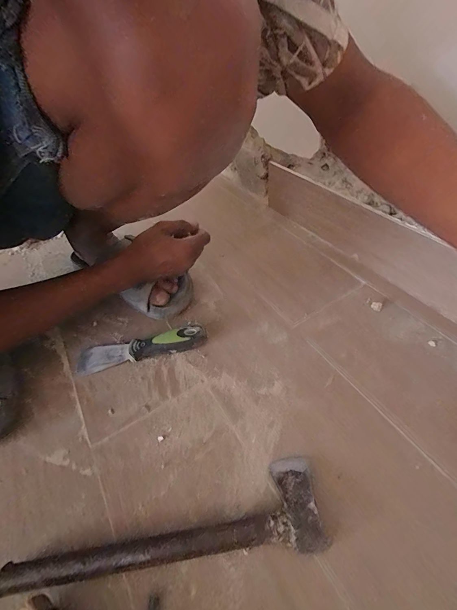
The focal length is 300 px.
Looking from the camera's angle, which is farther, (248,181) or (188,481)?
(248,181)

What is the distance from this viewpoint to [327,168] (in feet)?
1.64

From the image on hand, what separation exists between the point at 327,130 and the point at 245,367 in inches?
11.09

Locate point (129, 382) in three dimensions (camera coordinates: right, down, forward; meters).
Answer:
(-0.130, 0.102, 0.391)

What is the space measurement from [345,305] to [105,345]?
1.176 ft

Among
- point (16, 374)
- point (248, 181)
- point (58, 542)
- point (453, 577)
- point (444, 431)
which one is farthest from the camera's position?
point (248, 181)

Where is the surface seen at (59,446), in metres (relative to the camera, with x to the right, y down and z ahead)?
(-0.193, 0.162, 0.342)

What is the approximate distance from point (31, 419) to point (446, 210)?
0.50 metres

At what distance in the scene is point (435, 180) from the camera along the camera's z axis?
255 millimetres

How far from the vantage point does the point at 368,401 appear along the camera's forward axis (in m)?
0.34

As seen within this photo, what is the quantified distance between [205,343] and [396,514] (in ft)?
0.90

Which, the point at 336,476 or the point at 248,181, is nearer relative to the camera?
the point at 336,476

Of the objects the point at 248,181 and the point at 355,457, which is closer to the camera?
the point at 355,457

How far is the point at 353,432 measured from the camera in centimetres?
32.1

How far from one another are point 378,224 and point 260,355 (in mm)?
265

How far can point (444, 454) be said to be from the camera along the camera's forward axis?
0.30 meters

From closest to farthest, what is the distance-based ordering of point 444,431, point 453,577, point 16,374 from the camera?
point 453,577 → point 444,431 → point 16,374

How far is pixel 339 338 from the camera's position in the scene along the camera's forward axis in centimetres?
40.5

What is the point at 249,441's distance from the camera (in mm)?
329

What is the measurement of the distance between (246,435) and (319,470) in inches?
3.17

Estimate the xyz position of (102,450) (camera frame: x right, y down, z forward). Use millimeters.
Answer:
(-142, 163, 336)

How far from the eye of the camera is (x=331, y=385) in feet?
1.19

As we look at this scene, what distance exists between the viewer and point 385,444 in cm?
31.3
